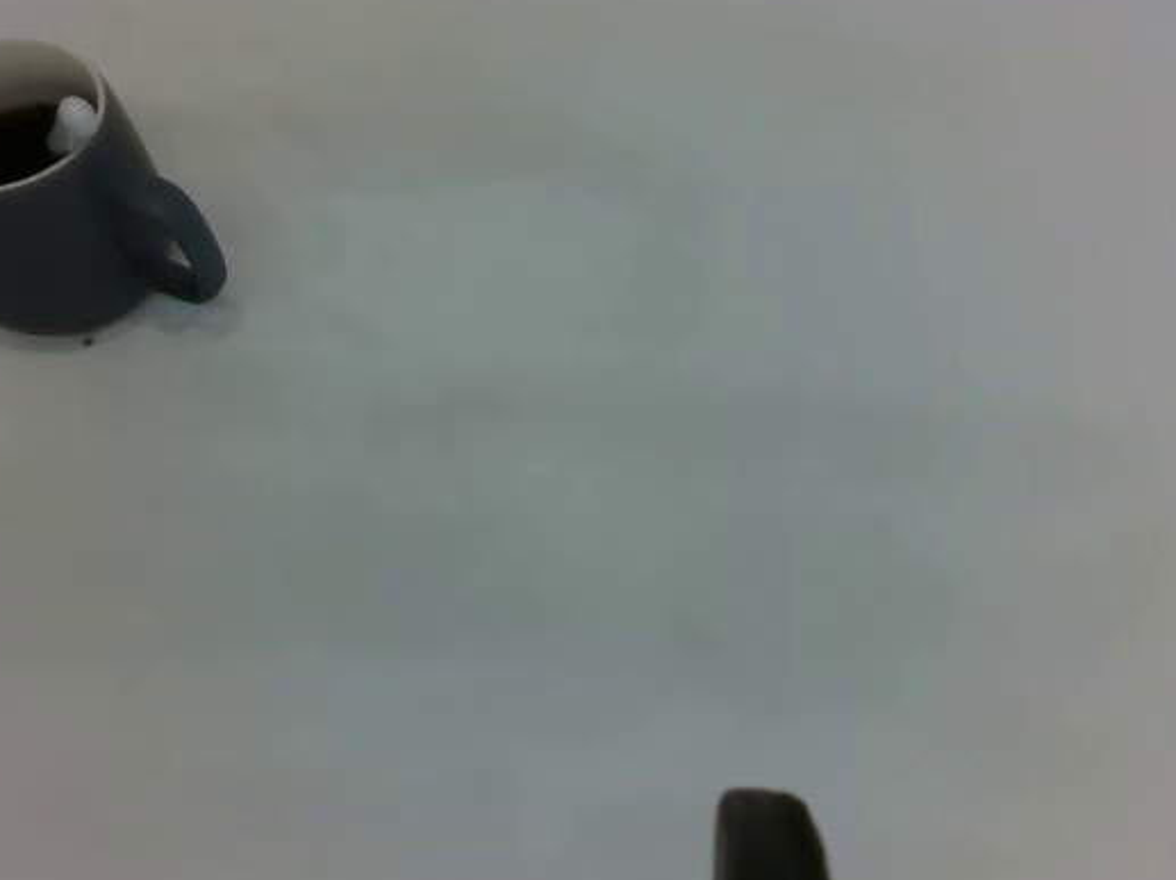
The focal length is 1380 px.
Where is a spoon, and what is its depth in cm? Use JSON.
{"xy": [76, 119], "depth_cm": 52.3}
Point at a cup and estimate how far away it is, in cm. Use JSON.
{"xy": [35, 246], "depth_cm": 52.3}
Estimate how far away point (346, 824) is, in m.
0.474
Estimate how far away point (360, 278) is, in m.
0.591
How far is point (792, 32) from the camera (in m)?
0.667
